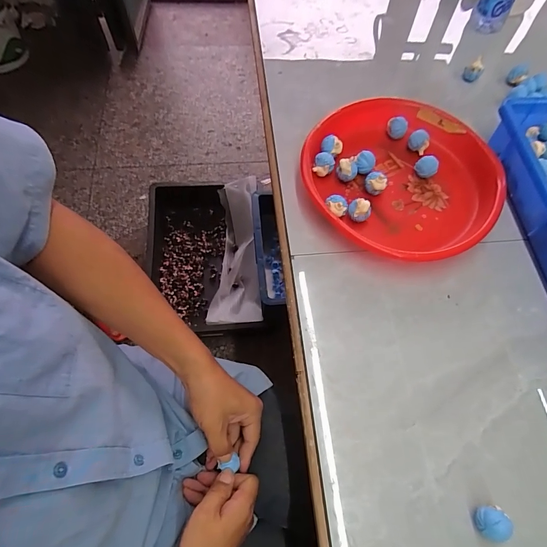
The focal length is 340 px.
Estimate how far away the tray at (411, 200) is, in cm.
45.0
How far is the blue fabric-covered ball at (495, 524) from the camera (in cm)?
30.5
